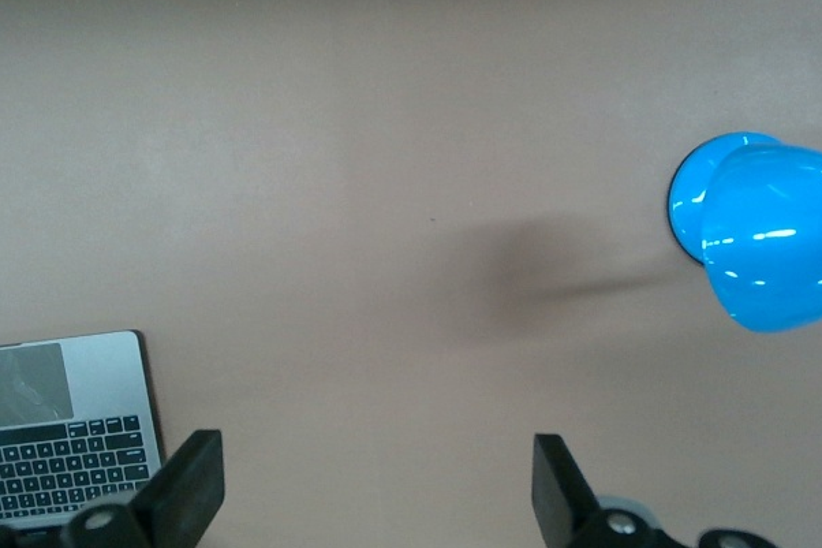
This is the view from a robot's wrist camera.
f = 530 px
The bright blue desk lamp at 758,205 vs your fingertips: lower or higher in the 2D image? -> higher
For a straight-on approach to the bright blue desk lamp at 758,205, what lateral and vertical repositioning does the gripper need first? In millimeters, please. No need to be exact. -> right 210 / up 70
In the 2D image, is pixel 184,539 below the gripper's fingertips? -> yes
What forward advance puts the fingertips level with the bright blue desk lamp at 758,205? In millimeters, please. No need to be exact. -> 147
